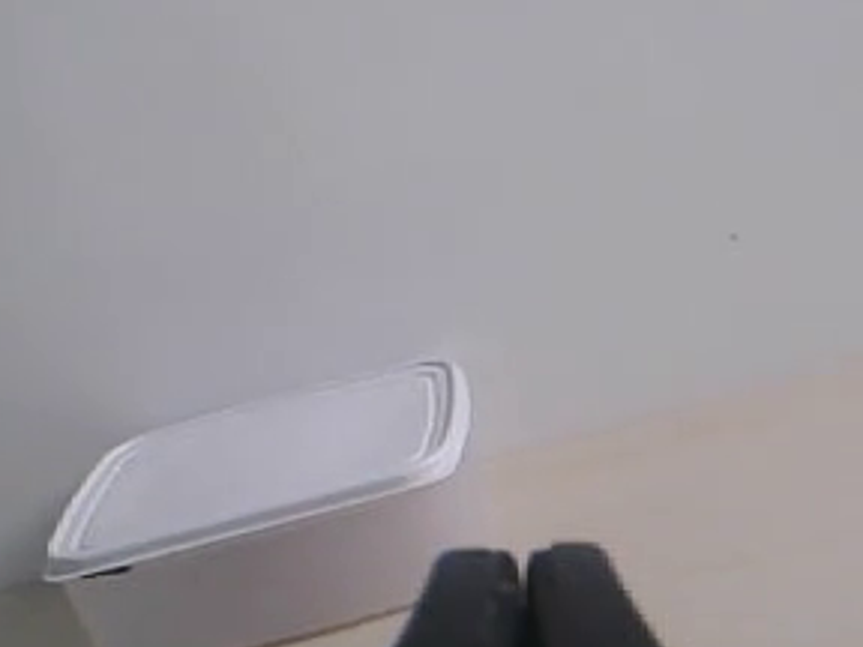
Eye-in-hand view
Could you tell me the width of the white container, in cm? 17.8 cm
What distance is the white container from the camera at, in cm? 60.8 cm
